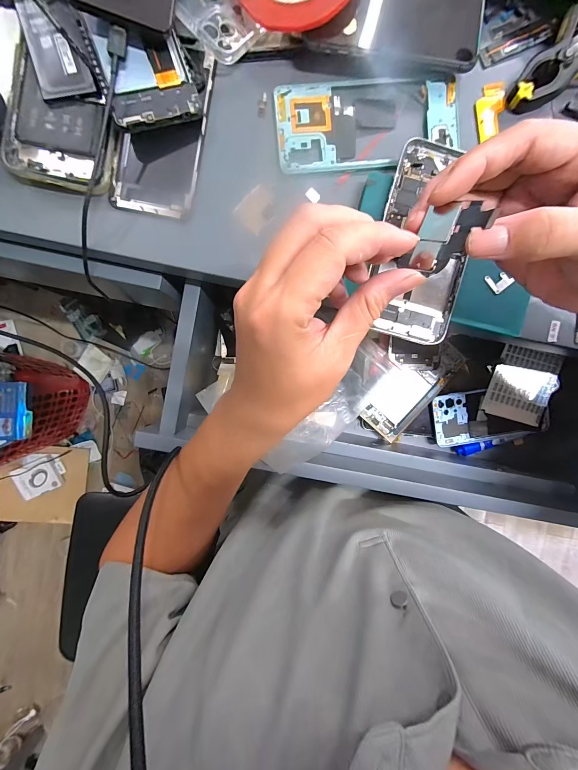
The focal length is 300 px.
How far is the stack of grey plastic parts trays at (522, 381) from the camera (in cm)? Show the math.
Edges: (533, 349), (512, 421)
Real span ≈ 10.5 cm
Span in the image = sqrt((533 - 512)^2 + (421 - 349)^2) = 75 px
Distance from the camera = focal length * real span / span in the image = 300 * 10.5 / 75 = 42.0 cm
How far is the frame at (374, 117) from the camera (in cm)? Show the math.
Edges: (276, 131), (457, 118)
Real span ≈ 16.2 cm
Span in the image = sqrt((457 - 276)^2 + (131 - 118)^2) = 181 px
Distance from the camera = focal length * real span / span in the image = 300 * 16.2 / 181 = 26.9 cm
